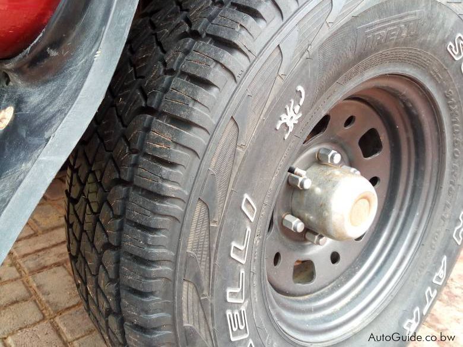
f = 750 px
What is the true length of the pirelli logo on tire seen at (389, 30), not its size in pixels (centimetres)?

About 8.7 centimeters

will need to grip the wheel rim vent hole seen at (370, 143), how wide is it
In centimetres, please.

About 4.7 centimeters

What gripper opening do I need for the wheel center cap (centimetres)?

About 11.3 centimeters

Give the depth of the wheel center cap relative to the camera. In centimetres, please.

About 99.2 centimeters

